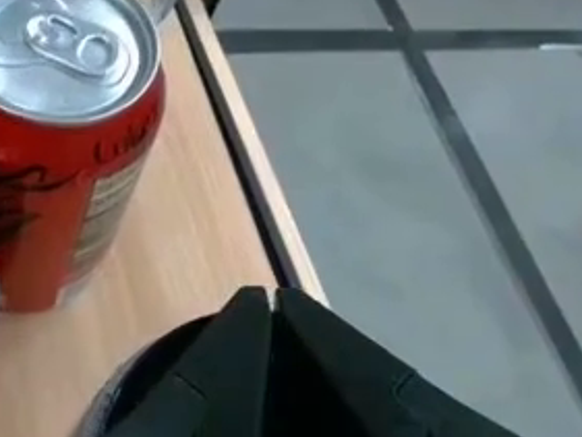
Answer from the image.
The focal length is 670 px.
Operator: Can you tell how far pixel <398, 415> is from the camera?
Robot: 2.7 inches
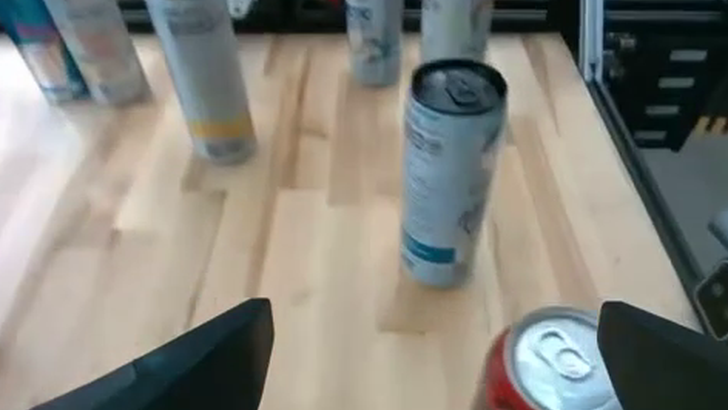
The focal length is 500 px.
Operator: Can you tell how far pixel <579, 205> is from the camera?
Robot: 16.6 inches
